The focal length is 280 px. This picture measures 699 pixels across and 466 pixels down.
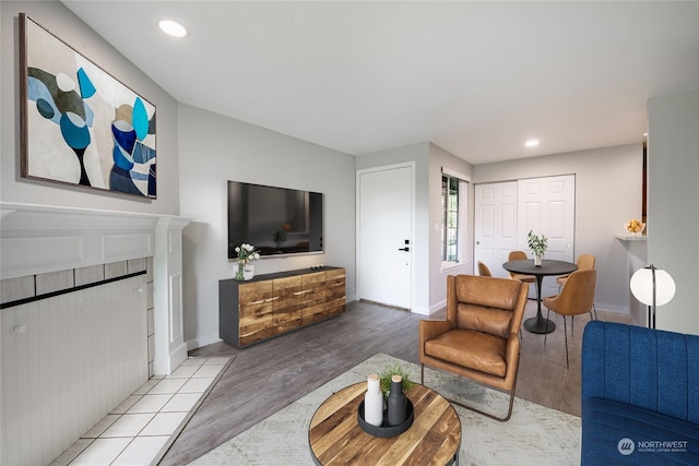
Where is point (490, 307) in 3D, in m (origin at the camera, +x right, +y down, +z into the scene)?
(1.17, 0.62, 2.35)

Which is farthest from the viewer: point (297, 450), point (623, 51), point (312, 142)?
point (312, 142)

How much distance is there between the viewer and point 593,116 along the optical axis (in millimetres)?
3193

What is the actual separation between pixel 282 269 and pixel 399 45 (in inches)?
114

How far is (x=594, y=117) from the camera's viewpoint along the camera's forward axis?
127 inches

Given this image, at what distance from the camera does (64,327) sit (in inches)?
64.5

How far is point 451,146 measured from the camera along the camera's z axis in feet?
14.6

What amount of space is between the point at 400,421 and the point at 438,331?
44.3 inches

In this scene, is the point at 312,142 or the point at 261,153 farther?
the point at 312,142

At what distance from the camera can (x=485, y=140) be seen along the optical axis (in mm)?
4070

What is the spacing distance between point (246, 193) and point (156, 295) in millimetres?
1431

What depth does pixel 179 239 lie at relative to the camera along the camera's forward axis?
2672 mm

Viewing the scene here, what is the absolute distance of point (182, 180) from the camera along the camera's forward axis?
291 cm

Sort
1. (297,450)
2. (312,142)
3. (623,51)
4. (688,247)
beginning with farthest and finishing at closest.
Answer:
(312,142)
(688,247)
(623,51)
(297,450)

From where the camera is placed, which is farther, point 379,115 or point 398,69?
point 379,115

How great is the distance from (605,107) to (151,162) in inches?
176

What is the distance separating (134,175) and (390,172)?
339 centimetres

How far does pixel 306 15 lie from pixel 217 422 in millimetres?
2648

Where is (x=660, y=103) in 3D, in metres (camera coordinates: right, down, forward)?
(2.99, -1.25, 2.73)

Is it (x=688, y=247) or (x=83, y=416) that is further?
(x=688, y=247)

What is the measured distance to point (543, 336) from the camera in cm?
335

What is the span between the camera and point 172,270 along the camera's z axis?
255 centimetres

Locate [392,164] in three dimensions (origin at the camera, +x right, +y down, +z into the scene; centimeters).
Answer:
(69, -110, 455)
